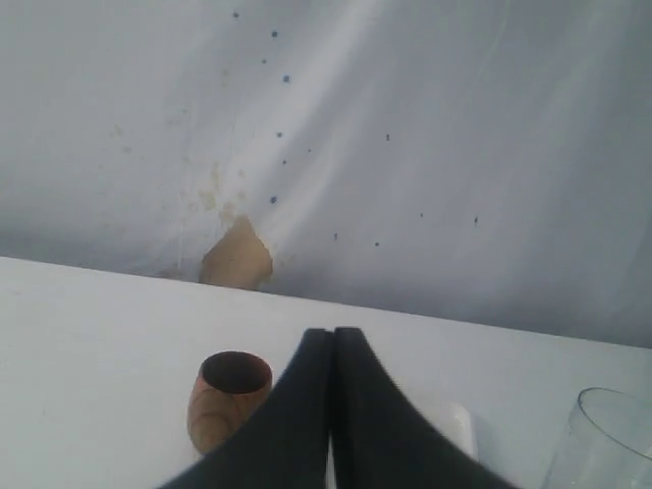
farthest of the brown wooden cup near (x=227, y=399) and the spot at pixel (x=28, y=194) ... spot at pixel (x=28, y=194)
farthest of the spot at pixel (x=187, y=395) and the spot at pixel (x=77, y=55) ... spot at pixel (x=77, y=55)
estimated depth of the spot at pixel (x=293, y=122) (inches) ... 30
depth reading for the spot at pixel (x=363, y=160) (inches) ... 31
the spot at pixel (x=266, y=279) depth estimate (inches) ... 33
